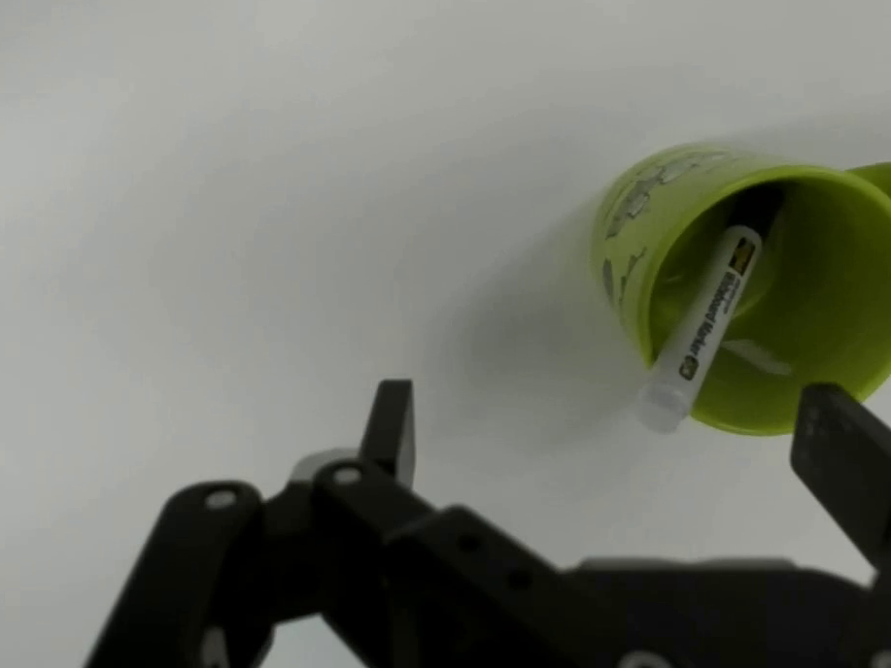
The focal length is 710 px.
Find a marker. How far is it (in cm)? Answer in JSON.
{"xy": [685, 360], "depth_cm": 21.4}
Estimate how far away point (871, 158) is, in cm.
30.4
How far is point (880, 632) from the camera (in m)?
0.07
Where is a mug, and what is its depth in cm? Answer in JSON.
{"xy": [827, 312], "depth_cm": 25.4}
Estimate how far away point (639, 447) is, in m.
0.35
